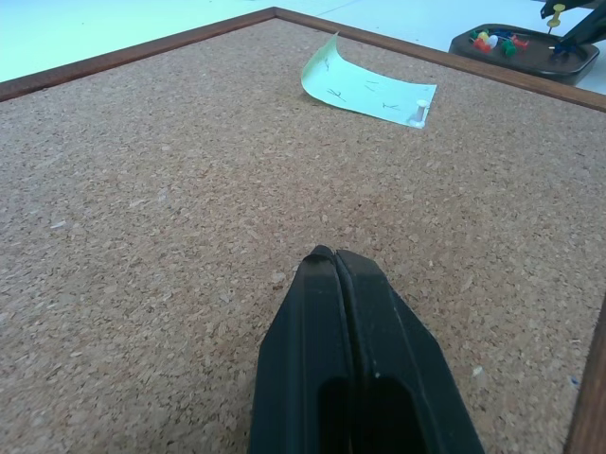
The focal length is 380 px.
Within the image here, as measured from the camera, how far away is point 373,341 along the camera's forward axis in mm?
63

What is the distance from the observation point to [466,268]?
0.386 ft

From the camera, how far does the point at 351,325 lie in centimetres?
6.6

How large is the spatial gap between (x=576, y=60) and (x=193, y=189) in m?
0.28

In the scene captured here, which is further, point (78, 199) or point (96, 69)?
point (96, 69)

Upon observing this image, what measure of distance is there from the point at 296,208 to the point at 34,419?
0.09 metres

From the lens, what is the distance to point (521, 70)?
9.62 inches

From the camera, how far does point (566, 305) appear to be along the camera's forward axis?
109 millimetres

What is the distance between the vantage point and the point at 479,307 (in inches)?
4.22

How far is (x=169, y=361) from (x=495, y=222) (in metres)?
0.12

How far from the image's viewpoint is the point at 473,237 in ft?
0.42

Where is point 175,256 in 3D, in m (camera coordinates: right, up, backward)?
(-0.039, -0.008, -0.116)

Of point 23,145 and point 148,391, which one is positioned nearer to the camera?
point 148,391

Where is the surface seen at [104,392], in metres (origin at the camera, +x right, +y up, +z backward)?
(-0.046, -0.038, -0.086)

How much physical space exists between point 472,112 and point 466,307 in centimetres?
12.8

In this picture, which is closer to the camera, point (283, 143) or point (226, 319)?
point (226, 319)

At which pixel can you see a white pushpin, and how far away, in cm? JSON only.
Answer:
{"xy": [419, 114], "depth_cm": 18.6}

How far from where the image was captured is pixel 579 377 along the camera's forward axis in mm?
93
